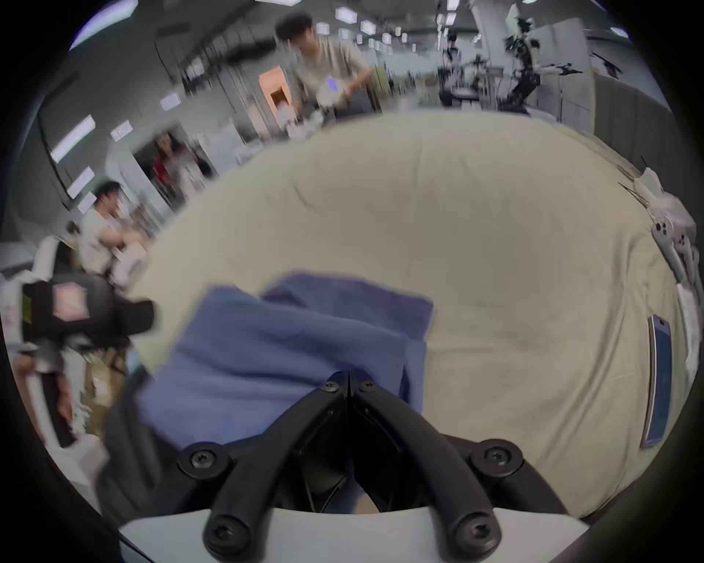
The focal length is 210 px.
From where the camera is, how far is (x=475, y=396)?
11.0 centimetres

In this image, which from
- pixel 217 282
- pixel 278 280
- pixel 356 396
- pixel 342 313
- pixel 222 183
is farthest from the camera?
pixel 222 183

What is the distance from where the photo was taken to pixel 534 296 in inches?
5.34

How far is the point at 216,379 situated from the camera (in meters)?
0.144

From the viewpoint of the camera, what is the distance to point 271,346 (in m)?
0.151

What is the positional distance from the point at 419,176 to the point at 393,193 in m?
0.065

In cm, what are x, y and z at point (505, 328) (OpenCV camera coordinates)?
(11.8, 3.6, 13.0)

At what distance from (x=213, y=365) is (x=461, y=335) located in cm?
20.9

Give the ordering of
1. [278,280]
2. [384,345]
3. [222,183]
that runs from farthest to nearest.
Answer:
[222,183] > [278,280] > [384,345]

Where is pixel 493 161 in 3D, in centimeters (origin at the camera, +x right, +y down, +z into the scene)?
(25.4, -21.8, 27.8)

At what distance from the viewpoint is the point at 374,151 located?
1.319ft

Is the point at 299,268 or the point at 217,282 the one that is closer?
the point at 299,268

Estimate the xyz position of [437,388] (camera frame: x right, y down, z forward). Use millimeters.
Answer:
(58, 72, 121)

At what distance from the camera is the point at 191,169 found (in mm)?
1381

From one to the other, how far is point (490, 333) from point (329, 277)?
151 millimetres

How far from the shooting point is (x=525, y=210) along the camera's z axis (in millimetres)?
193

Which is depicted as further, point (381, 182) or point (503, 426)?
point (381, 182)

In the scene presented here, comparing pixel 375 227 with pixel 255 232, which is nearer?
pixel 375 227

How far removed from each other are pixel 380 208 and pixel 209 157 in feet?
8.643

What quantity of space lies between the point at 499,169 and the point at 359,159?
273 millimetres

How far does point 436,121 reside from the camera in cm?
49.5

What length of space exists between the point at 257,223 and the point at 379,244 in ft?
0.754

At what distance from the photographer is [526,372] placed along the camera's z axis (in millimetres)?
106
